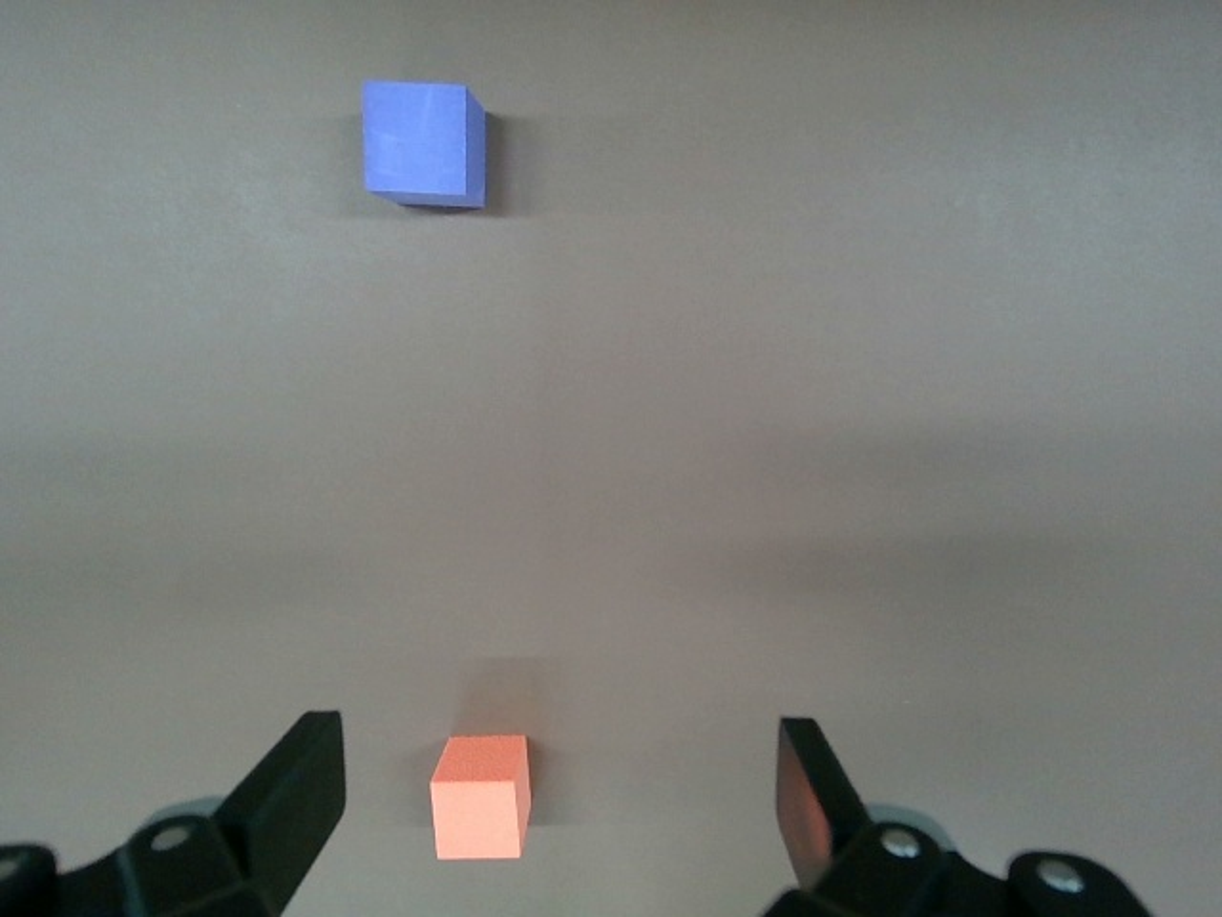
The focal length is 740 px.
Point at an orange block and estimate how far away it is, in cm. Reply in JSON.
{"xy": [482, 778], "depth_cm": 52.2}
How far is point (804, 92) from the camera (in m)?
0.467
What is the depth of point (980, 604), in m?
0.541
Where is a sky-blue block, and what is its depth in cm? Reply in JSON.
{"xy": [426, 138], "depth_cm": 41.9}
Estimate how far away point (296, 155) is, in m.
0.476
